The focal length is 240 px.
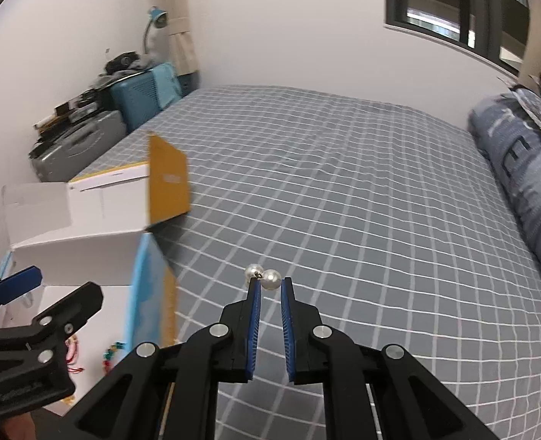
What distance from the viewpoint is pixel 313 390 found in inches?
8.68

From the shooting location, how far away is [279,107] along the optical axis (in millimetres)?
884

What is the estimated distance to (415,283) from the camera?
324 mm

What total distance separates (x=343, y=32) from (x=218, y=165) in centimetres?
81.4

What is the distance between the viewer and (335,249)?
1.279 ft

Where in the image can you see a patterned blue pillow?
(525,169)

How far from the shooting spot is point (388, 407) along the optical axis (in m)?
0.042

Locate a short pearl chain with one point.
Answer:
(262, 276)

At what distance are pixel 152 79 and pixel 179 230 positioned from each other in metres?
0.935

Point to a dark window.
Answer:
(453, 13)

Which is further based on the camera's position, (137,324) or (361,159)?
(361,159)

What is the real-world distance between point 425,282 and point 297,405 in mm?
280

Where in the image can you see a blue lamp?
[158,17]

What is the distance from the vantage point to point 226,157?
64.6 cm

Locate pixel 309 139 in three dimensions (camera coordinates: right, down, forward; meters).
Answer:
(0.125, -0.257, 0.718)

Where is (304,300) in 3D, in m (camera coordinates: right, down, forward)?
(0.048, 0.113, 0.316)

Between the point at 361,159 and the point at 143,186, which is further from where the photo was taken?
the point at 361,159

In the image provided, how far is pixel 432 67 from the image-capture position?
2.186 ft

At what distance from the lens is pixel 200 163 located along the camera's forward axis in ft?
2.057

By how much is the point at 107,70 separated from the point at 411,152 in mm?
1377

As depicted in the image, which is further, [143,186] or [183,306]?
[143,186]
